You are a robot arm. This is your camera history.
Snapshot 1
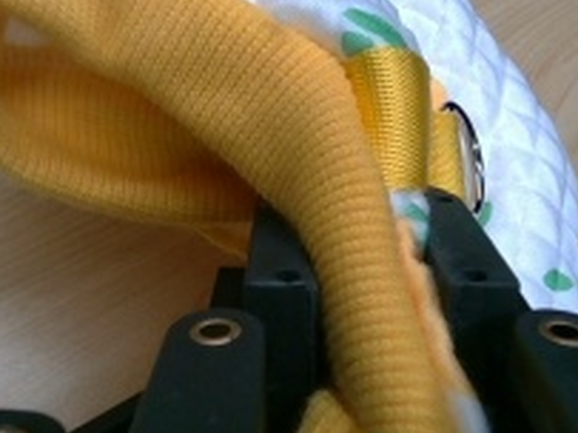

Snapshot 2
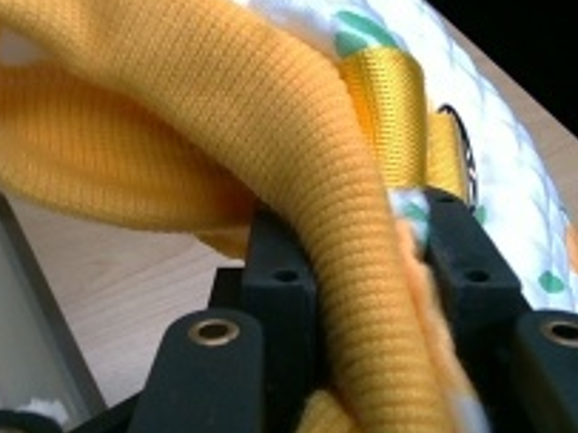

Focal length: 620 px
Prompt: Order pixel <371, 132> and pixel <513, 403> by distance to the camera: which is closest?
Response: pixel <513, 403>

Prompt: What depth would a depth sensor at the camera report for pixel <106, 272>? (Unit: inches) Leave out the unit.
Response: 11.6

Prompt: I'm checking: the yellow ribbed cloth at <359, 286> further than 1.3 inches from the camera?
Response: yes

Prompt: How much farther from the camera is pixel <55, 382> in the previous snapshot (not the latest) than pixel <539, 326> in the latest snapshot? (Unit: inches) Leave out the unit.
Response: 3.9

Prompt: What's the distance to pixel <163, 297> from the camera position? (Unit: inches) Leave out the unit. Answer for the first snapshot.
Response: 7.5

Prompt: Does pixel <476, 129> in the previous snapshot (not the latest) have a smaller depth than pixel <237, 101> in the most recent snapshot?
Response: no

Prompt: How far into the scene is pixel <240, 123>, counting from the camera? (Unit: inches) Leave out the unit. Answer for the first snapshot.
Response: 3.4

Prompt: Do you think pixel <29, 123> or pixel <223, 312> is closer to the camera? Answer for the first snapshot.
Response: pixel <223, 312>

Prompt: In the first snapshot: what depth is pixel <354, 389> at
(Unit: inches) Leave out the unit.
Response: 2.9

